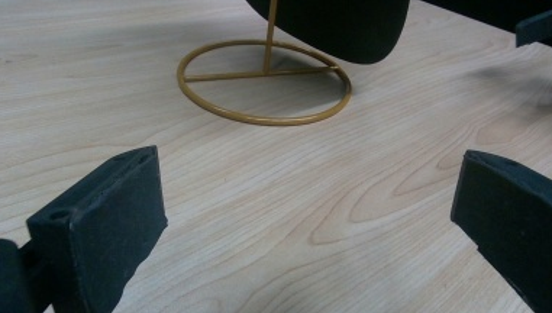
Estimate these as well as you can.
Query: Can you tell me which is farther away, the surface at (x=197, y=271) or the surface at (x=161, y=81)?
Result: It would be the surface at (x=161, y=81).
Query: Compute the norm of the vector from the surface at (x=67, y=291) to the surface at (x=197, y=271). (Unit: millimetres)
Result: 88 millimeters or so.
Query: From where this photo was taken, how far away is the surface at (x=286, y=215) (millimetres)?
Result: About 175 millimeters from the camera.
Query: Depth-wise, the surface at (x=67, y=291) or the surface at (x=219, y=139): which comes first?
Result: Should be the surface at (x=67, y=291).
Query: Estimate how far the surface at (x=286, y=215) lies from the surface at (x=441, y=181) in the physical scene. (Unit: millimetres)
Result: ~112 millimeters
Query: Guess how far the surface at (x=441, y=181) is from the lens. (Unit: millimetres)
Result: Its depth is about 209 millimeters.
Query: Give the depth of the surface at (x=533, y=26) relative to the camera. (Unit: millimetres)
Result: Roughly 308 millimeters.
